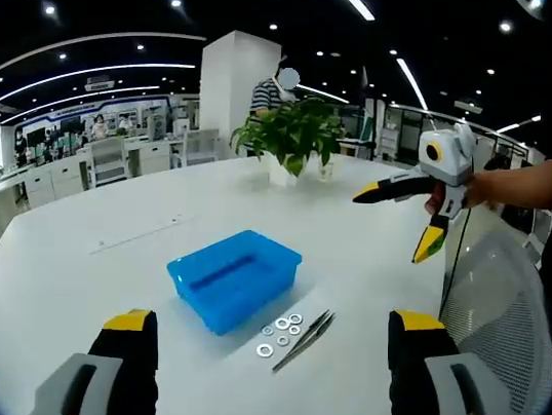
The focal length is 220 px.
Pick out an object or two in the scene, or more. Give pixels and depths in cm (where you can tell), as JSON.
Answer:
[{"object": "mesh chair", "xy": [499, 309]}, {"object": "metal tweezers", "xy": [304, 340], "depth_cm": 23.3}, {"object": "blue container", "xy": [234, 273], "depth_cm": 34.5}]

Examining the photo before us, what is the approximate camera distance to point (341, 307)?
0.940 ft

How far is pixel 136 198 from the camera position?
2.117 ft

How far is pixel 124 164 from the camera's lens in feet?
6.738

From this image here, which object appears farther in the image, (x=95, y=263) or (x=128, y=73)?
(x=128, y=73)

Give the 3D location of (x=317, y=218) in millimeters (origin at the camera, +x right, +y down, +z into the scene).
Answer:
(112, 28, 576)

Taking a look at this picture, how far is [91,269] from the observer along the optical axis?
0.960 ft

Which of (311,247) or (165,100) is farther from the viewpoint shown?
(165,100)

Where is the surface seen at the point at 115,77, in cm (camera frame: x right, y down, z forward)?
(-405.4, -338.9, 363.2)

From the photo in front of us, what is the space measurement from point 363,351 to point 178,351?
228 millimetres

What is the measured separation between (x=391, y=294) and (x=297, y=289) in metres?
0.164

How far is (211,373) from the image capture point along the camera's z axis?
179mm

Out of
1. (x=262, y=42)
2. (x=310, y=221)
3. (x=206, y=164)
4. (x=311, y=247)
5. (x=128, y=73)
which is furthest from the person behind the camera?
(x=128, y=73)

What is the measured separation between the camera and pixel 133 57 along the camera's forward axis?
9.715 ft

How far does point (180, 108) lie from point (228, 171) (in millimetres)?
5026

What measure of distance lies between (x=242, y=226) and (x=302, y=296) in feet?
0.817

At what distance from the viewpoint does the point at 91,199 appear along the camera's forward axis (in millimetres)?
619

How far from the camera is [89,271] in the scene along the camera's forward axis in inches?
11.26
